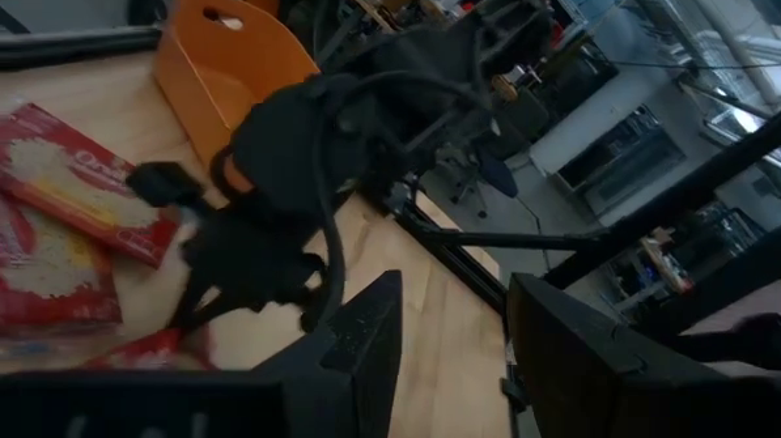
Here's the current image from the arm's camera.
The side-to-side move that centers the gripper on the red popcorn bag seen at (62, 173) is 12.2 inches left.
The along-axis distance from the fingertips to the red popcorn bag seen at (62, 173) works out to 9.5 inches.
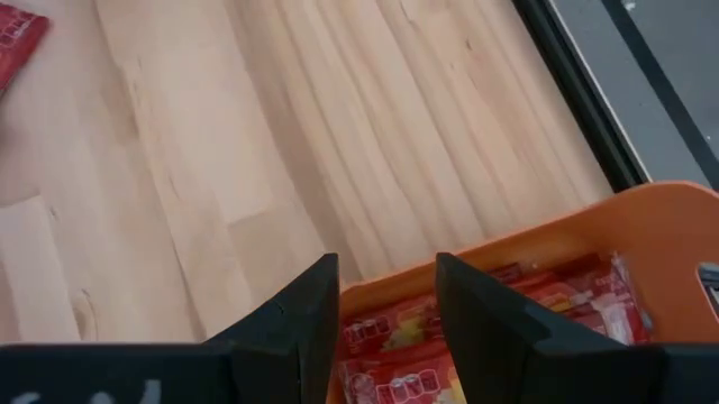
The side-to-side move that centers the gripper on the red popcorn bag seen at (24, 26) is 12.5 inches left.
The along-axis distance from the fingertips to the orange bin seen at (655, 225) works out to 5.1 inches.
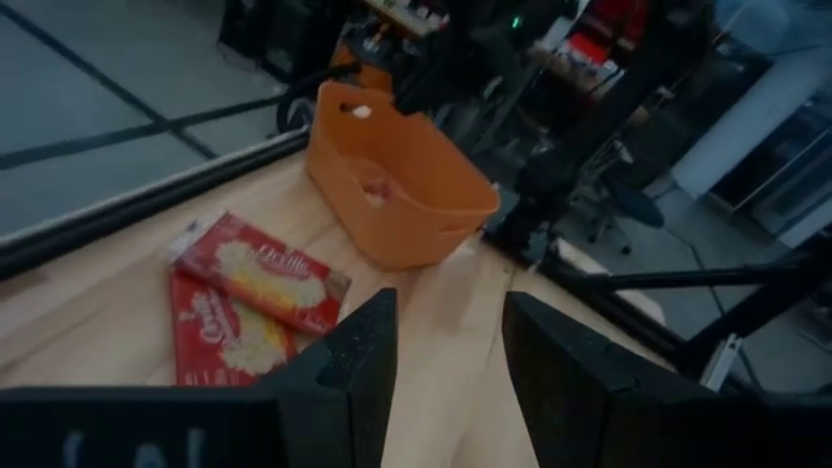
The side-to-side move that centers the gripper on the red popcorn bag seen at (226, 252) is 7.8 inches left.
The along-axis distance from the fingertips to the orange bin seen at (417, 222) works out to 14.6 inches.
